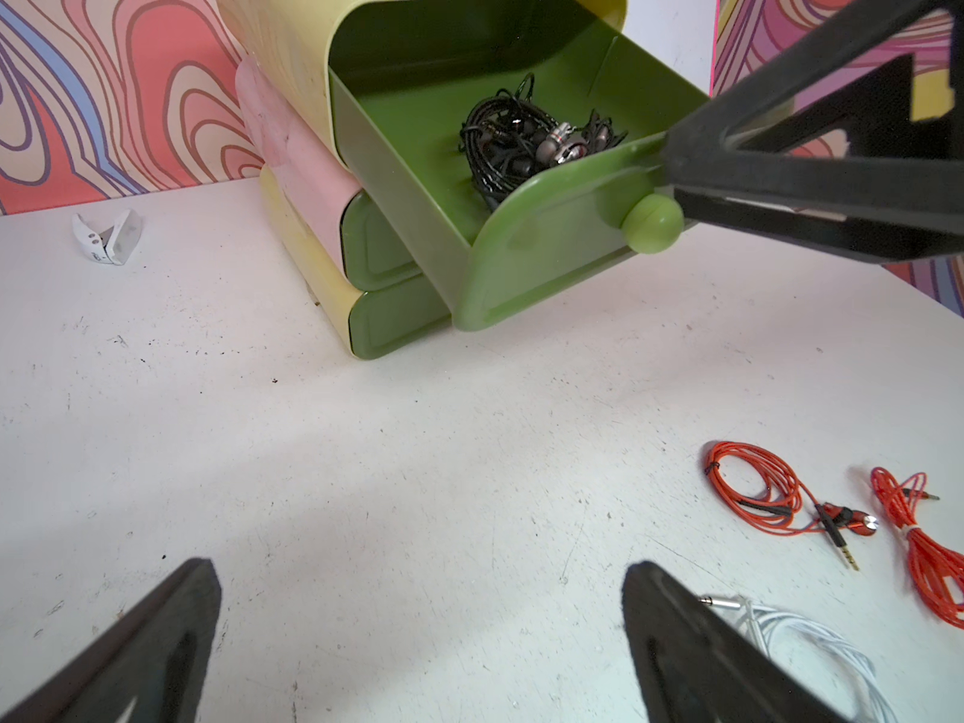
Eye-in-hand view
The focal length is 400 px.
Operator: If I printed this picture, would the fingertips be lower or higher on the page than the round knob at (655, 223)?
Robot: lower
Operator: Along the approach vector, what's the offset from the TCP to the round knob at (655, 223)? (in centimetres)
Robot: 10.4 centimetres
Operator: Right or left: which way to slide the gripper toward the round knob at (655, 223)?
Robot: right
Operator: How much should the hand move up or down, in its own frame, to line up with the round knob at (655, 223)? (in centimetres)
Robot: 5.9 centimetres up
